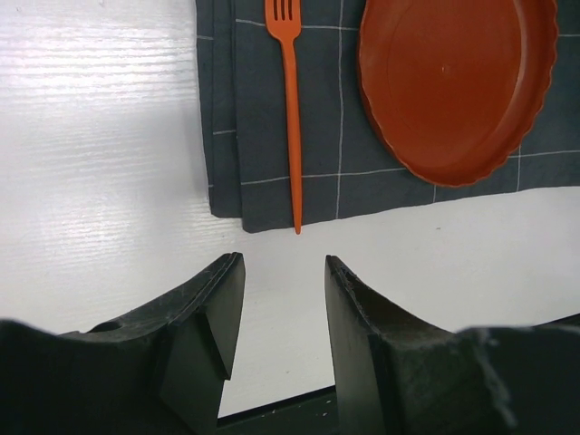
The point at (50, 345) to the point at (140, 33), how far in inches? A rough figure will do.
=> Around 8 in.
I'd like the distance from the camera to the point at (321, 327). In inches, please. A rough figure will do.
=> Around 12 in.
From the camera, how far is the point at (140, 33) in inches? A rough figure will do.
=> Around 8 in.
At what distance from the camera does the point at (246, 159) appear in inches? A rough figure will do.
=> Around 9 in.
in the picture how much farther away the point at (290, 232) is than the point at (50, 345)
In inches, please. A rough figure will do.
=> Around 9 in.
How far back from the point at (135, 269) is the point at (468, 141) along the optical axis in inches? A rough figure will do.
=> Around 2 in.
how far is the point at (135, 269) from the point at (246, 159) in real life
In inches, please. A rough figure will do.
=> Around 4 in.
